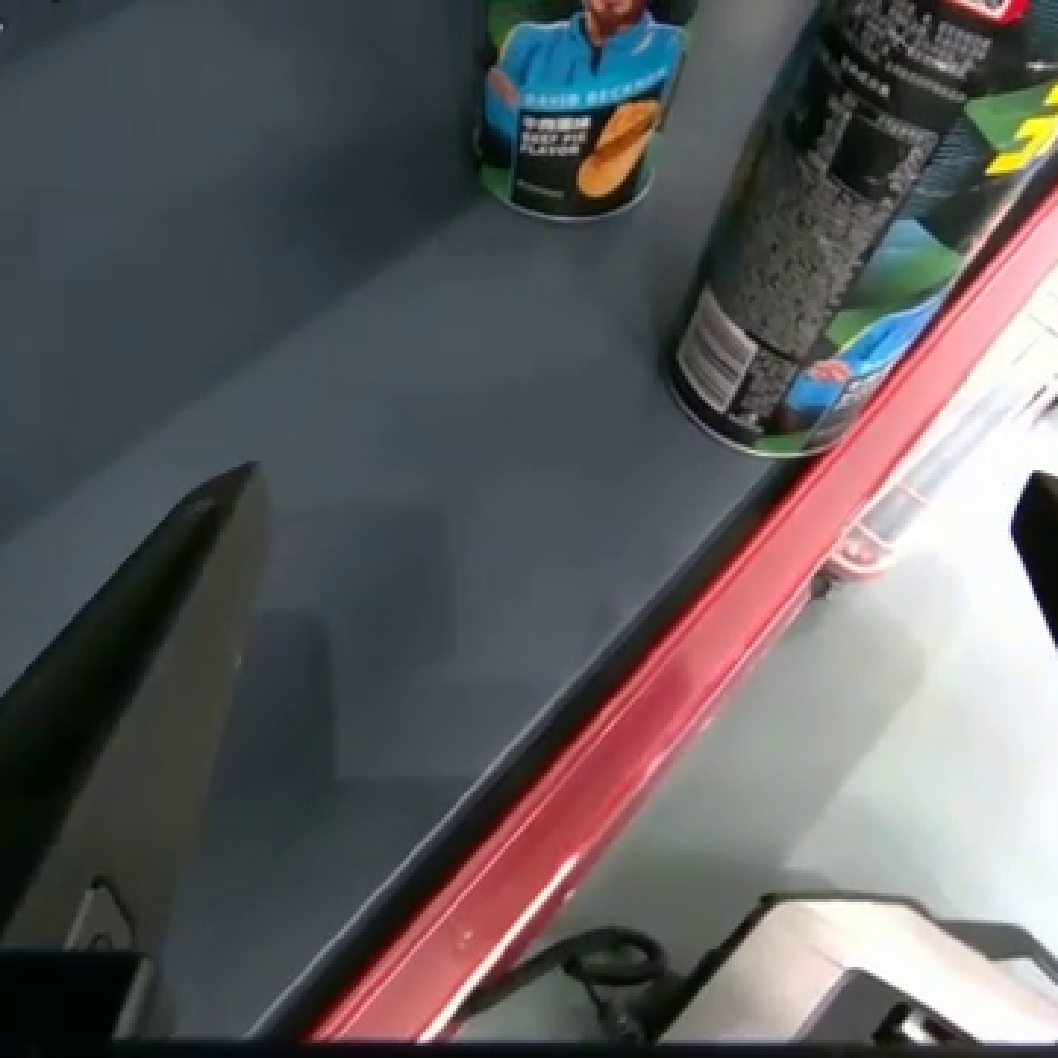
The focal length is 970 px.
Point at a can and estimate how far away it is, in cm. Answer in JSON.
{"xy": [927, 92], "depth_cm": 19.3}
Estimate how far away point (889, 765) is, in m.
1.256
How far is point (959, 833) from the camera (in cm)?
123.2
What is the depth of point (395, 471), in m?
0.287
